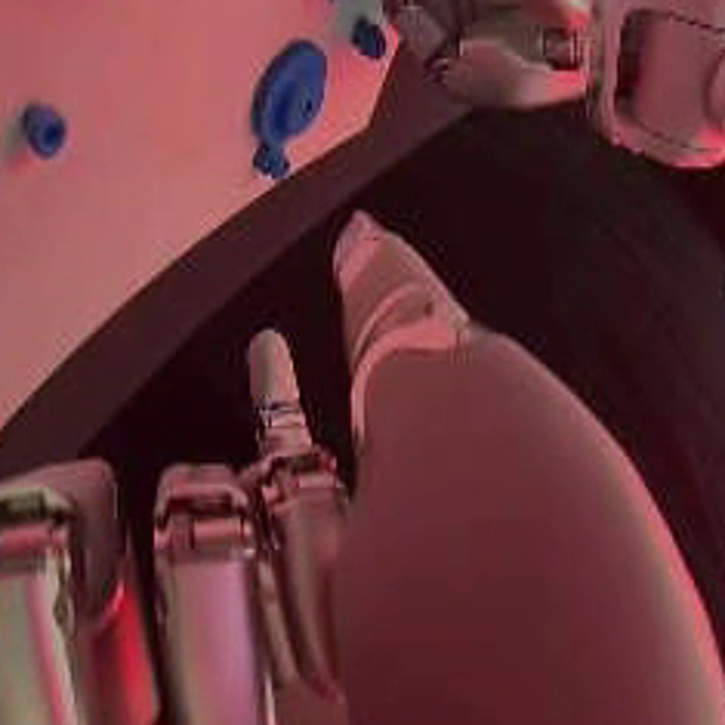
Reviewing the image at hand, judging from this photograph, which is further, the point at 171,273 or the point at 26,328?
the point at 171,273

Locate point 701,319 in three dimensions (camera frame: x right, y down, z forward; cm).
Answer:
(141.3, -18.7, 138.4)

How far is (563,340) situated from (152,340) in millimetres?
1035

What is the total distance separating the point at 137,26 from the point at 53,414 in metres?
0.209

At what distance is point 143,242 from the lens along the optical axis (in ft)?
0.763

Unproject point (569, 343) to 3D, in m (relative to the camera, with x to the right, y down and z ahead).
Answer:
(0.570, -0.051, 1.064)

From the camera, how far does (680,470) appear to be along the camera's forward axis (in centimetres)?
101.8

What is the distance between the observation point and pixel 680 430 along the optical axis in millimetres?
1084

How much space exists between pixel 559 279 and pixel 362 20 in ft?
3.493

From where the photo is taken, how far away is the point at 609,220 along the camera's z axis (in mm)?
1403

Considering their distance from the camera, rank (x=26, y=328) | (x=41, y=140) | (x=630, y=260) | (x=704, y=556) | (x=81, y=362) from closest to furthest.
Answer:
(x=41, y=140)
(x=26, y=328)
(x=81, y=362)
(x=704, y=556)
(x=630, y=260)

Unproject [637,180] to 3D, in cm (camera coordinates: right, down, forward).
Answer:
(127.9, -72.9, 165.0)

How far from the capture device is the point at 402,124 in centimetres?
51.3

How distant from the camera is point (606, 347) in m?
1.111

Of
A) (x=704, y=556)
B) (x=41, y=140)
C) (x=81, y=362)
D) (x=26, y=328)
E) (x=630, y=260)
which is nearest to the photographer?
(x=41, y=140)

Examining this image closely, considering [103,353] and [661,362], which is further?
[661,362]

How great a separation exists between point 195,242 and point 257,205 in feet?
0.253

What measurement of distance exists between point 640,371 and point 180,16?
4.449ft

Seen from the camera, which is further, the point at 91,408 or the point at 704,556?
the point at 704,556

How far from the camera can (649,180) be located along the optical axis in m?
1.708

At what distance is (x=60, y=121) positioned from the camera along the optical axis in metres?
0.114

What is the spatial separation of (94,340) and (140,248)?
0.063 m

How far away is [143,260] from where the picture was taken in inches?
9.57
